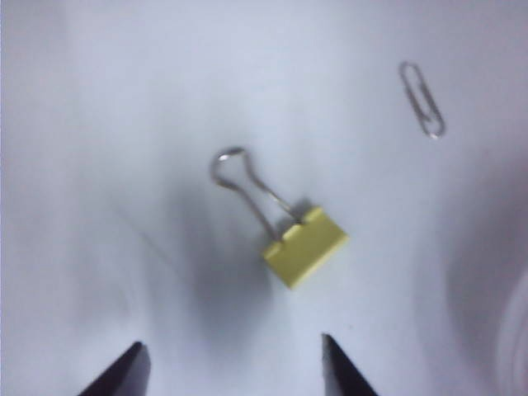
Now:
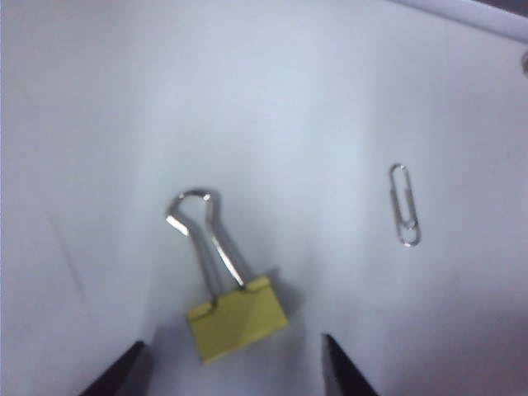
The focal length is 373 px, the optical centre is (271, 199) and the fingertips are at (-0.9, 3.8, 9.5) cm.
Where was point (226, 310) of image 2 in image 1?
[294, 243]
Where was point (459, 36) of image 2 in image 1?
out of view
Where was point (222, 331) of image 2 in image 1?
[296, 261]
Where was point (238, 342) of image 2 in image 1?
[313, 264]
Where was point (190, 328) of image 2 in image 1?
[270, 265]
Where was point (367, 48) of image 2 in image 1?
out of view
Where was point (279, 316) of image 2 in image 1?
[340, 234]
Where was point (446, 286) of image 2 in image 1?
[479, 164]
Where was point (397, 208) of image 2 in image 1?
[415, 104]
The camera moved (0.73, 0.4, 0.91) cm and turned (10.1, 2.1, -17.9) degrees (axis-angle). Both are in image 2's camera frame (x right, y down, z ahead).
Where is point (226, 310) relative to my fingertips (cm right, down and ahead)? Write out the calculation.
In image 1: (294, 243)
Lens distortion: small
With the camera's turn undone = (294, 243) rotated by (-10.1, -2.1, 17.9) degrees = (255, 314)
Disparity in x = 255 - 226 = 29 px
Pixels from centre = 255 - 271 = -16 px
Depth = (focal length * move right - pixels from centre * move ahead) / disparity = (373 * 0.73 - (-16) * 0.91) / 29 = (272.29 - (-14.56)) / 29 = 286.85 / 29 = 9.9 cm
Right of the camera = (x - centre x) * depth / focal length = (226 - 271) * 9.9 / 373 = -1.2 cm
Down from the camera = (y - centre y) * depth / focal length = (310 - 199) * 9.9 / 373 = 2.9 cm
Offset = (right, down, depth) - fingertips = (-1.2, 2.9, 9.9) - (-0.9, 3.8, 9.5) = (-0.3, -0.9, 0.4) cm
Would closing now pinch that exact spot? maybe
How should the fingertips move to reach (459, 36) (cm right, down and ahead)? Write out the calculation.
In image 1: out of view, so can't triangulate
Depth ≈ 14.5 cm
Right of the camera = (x - centre x) * depth / focal length = (459 - 271) * 14.5 / 373 = 7.3 cm
Down from the camera = (y - centre y) * depth / focal length = (36 - 199) * 14.5 / 373 = -6.3 cm
Offset = (right, down, depth) - fingertips = (7.3, -6.3, 14.5) - (-0.9, 3.8, 9.5) = (8.2, -10.1, 5.0) cm
Would closing now pinch that exact spot? no
